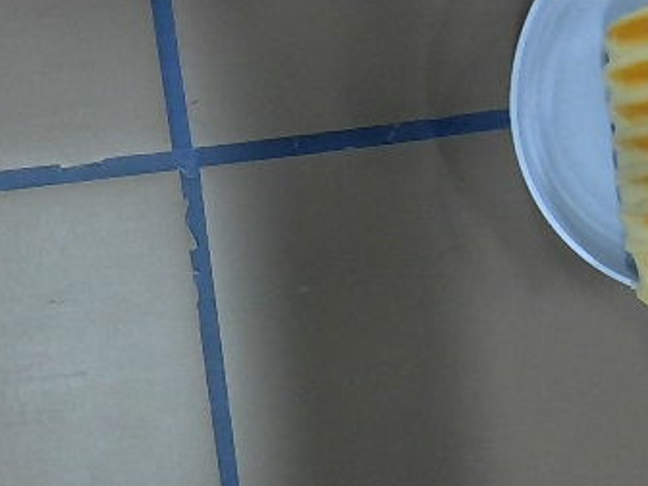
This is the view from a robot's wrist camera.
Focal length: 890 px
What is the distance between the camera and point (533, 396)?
48.7 cm

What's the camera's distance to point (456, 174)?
46.1 cm

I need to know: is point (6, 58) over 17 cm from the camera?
yes

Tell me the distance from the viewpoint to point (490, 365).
48.2 cm

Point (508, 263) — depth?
47.2 cm

